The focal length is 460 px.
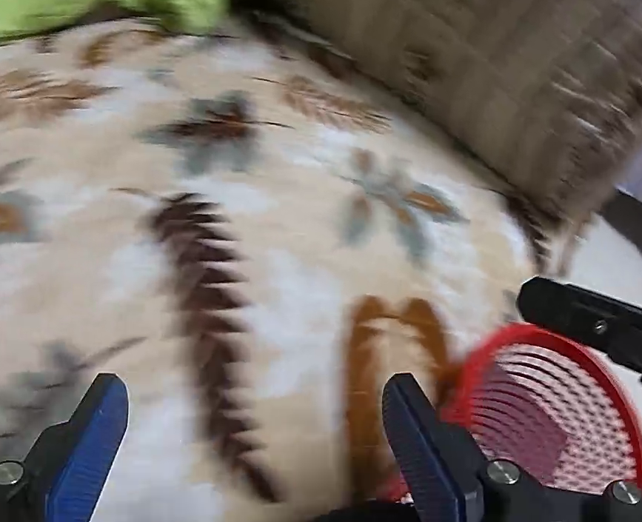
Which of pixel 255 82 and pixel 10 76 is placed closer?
pixel 10 76

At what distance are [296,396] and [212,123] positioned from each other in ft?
0.972

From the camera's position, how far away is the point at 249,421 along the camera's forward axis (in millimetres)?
230

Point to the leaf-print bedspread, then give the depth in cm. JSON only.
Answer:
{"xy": [183, 182], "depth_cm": 35.0}

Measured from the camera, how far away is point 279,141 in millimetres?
444

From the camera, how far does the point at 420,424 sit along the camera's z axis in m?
0.093

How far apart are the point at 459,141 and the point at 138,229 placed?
44.4 centimetres

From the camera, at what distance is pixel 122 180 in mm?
332

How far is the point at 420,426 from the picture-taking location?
0.093 m

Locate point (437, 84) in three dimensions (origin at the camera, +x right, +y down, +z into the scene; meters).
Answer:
(0.160, -0.230, 0.558)

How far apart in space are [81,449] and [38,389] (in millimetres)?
157

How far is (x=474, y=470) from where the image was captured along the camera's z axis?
0.077 metres

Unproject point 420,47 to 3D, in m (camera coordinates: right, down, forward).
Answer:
(0.140, -0.282, 0.553)

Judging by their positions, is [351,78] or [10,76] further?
[351,78]

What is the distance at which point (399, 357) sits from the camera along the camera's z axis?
11.82 inches

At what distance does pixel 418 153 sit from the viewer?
20.44 inches

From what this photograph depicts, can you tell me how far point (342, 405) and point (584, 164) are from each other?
0.382m

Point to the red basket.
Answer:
(554, 412)
